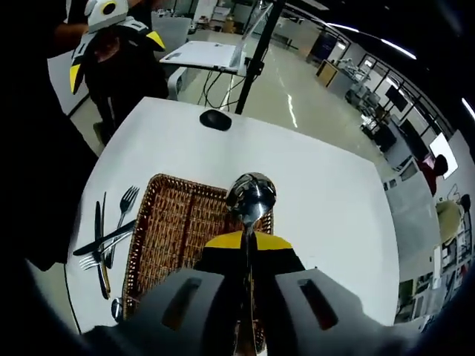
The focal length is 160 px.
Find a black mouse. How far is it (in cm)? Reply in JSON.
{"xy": [215, 119], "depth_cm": 45.3}
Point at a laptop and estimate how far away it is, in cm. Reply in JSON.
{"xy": [204, 52], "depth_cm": 47.2}
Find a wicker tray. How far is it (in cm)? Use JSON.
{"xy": [185, 184], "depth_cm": 29.6}
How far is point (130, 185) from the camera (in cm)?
29.0
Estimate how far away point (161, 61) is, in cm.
37.5
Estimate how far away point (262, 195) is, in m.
0.14
